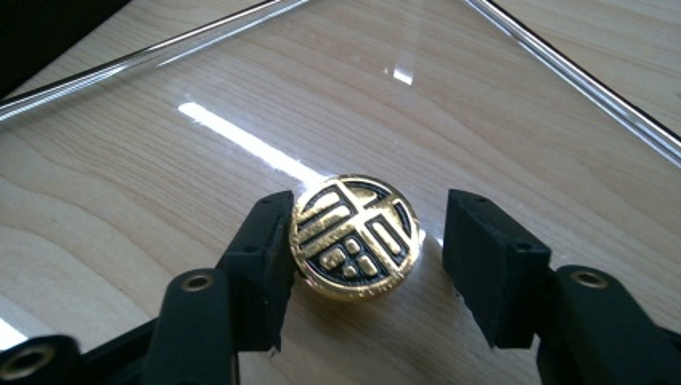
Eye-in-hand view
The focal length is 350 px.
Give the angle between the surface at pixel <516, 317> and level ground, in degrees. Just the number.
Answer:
44
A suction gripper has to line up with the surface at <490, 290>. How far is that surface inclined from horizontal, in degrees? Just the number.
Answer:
85
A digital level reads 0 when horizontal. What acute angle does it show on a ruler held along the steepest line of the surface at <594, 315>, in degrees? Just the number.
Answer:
41
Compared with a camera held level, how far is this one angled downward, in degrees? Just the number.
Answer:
62
